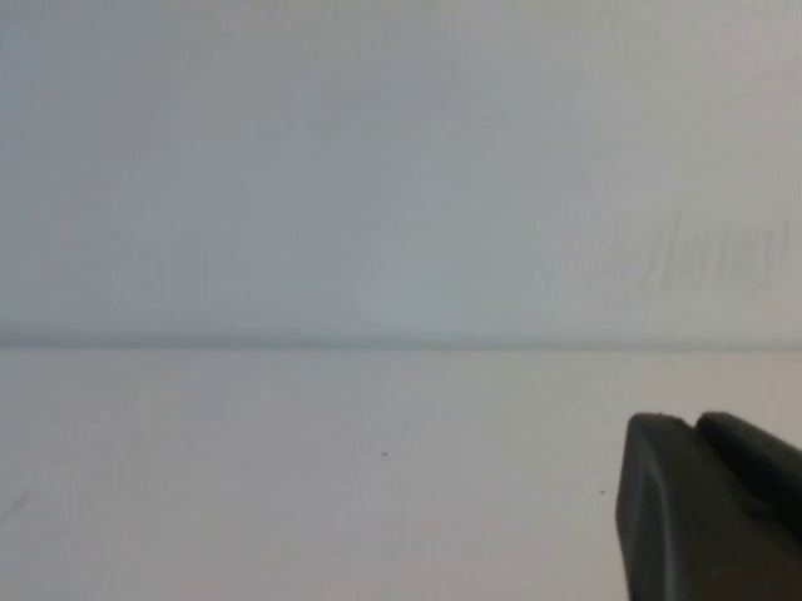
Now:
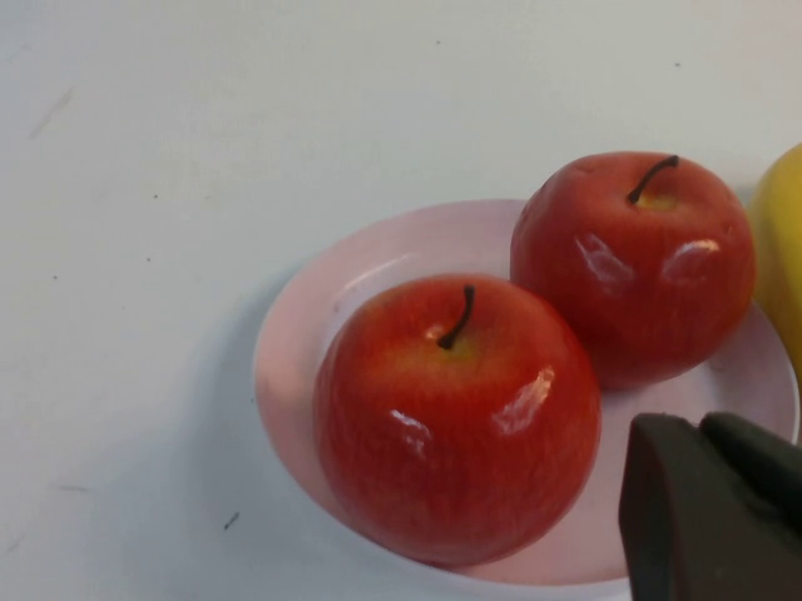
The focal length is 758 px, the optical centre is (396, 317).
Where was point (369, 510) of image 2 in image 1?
out of view
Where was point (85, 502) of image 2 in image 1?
out of view
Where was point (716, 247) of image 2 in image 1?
out of view
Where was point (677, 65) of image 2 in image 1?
[590, 500]
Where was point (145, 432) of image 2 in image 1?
out of view
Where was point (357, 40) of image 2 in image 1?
[299, 458]
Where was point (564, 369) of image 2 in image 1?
out of view
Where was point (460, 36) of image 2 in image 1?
[394, 458]
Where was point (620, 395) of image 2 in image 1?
out of view
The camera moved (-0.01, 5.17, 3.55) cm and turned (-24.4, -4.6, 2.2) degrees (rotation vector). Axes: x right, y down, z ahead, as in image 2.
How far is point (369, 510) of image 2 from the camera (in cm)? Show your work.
Match in image 1: out of view, so can't triangulate
Depth: about 20.1 cm
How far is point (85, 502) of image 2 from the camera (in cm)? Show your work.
Match in image 1: out of view, so can't triangulate
Depth: about 24.8 cm
